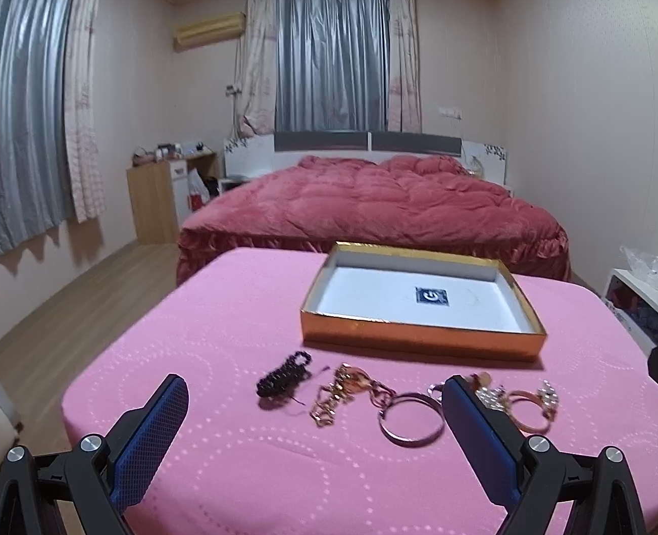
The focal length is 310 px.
**whats closer to the camera the empty gold box at pixel (422, 341) or the pink-covered table at pixel (225, 319)**
The empty gold box

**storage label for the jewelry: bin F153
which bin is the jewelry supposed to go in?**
it should go in bin F153.

**Please identify which of the wooden desk at pixel (159, 197) and the red bed at pixel (366, 207) is nearest the camera.**
The red bed

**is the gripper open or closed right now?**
it's open, with a wide gap between the two jaws.

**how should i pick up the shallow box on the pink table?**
grip it gently by one of its rims so the thin sides don't get crushed.

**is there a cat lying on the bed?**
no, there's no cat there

